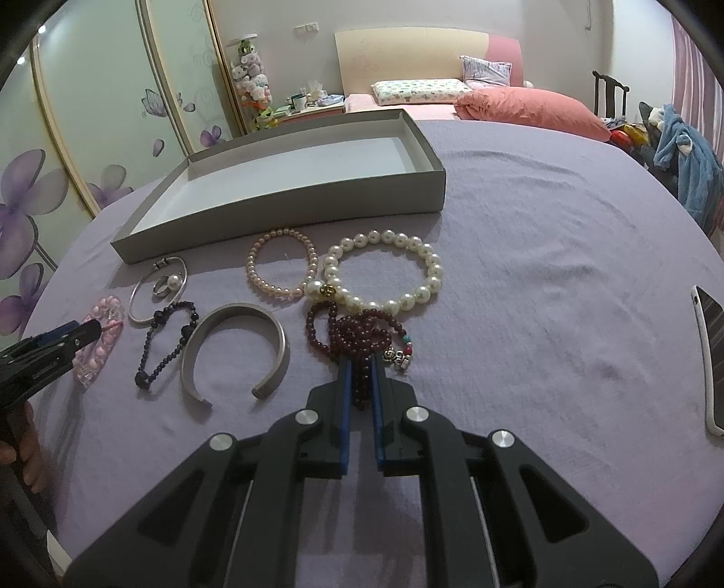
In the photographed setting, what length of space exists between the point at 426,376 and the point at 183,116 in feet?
5.701

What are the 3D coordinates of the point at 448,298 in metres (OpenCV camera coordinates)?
(0.047, 0.002, 0.146)

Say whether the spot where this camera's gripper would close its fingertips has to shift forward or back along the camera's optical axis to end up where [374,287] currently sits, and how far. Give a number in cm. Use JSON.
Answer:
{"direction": "forward", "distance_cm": 2.8}

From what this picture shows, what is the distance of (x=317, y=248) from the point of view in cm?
18.5

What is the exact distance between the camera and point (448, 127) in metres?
0.324

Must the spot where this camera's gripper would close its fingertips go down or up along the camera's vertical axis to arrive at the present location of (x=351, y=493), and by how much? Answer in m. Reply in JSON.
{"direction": "down", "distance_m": 0.044}

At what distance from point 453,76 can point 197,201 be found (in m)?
2.138

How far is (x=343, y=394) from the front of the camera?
0.295 feet

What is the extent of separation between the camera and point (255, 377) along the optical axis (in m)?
0.130

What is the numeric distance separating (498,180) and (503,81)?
2100mm

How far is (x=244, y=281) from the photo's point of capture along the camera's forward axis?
17.5 centimetres

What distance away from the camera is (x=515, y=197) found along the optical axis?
201mm

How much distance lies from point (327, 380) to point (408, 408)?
2.20 inches

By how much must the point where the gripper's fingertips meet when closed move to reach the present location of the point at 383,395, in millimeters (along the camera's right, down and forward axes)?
(7, -3, -40)

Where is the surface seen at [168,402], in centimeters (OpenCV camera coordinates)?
(-11.1, 6.2, 12.3)

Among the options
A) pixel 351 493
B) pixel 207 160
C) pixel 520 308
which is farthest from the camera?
pixel 207 160

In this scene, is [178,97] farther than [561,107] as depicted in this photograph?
Yes

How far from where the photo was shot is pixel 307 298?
0.519ft

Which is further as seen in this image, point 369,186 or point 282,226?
point 282,226

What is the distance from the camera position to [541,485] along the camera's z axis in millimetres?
46

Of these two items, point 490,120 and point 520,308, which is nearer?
point 520,308

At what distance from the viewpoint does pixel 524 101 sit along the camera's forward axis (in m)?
0.795

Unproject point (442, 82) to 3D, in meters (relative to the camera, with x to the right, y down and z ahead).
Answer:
(0.553, -1.439, 1.422)

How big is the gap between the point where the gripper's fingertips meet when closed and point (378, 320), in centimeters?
2.8

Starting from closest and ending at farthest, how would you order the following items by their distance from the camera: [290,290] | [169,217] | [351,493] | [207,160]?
[351,493] → [290,290] → [169,217] → [207,160]

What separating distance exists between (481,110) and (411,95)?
0.638 meters

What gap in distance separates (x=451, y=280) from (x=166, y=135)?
5.188 feet
